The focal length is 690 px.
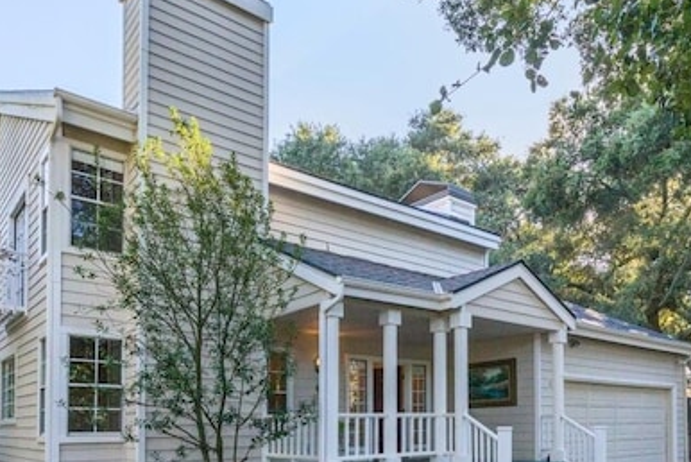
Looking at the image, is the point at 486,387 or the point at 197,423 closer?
the point at 197,423

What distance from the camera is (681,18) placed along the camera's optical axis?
423 centimetres

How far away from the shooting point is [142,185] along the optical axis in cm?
889

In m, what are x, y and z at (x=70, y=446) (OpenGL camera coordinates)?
(-3.18, -2.52, -8.09)

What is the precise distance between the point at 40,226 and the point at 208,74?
2957mm

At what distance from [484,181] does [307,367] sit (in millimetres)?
19677

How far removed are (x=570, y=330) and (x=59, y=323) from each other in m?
7.43

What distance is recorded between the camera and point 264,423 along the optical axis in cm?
810

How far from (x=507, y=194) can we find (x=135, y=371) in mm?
20913

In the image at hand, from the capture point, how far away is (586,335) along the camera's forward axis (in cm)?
1185

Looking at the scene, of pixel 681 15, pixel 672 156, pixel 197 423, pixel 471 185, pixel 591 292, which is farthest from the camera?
pixel 471 185

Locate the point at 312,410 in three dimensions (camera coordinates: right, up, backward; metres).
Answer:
(-0.41, -2.28, -8.61)

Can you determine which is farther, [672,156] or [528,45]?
[672,156]

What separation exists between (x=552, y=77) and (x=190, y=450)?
624cm

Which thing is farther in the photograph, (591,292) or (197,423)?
(591,292)

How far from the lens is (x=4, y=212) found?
38.7 ft

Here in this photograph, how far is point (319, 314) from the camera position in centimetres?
881

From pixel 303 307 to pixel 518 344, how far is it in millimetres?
4203

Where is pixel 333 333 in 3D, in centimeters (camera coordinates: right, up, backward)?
(-14, -128, -845)

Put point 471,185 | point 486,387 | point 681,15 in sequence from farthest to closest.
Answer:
point 471,185
point 486,387
point 681,15

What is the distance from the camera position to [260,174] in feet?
32.6

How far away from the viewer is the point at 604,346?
12.6 m

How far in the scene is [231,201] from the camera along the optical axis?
8.09m
